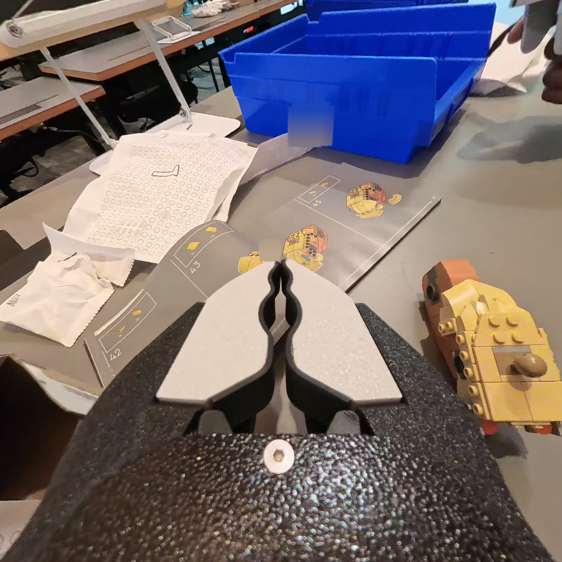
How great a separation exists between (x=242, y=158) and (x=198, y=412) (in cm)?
34.1

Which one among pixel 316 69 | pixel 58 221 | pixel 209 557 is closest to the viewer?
pixel 209 557

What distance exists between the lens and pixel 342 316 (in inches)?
3.49

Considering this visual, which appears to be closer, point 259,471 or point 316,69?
point 259,471

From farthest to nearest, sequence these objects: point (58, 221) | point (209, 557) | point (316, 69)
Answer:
point (58, 221) > point (316, 69) > point (209, 557)

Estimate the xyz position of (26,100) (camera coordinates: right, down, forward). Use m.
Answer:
(-1.244, -0.883, 1.257)

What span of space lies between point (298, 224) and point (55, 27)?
37.8 centimetres

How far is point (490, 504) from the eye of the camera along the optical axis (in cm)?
4.6

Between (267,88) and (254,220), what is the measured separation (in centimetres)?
19.7

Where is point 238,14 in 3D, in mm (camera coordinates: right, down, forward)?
(-285, -1778, 1708)

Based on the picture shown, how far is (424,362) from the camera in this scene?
72 mm

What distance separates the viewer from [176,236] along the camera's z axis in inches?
10.31

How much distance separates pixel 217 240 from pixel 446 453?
0.195 metres

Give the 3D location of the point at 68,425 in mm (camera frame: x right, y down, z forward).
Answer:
(-147, 100, 175)

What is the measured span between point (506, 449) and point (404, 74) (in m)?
0.307

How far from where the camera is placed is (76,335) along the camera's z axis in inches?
8.72

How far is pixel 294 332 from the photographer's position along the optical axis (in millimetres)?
82

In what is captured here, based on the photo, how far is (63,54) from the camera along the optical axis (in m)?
1.683

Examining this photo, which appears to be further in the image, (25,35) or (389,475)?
(25,35)

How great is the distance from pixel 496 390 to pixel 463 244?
152mm

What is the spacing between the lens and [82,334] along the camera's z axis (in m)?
0.224

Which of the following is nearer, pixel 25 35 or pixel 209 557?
pixel 209 557

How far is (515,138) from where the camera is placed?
311 millimetres
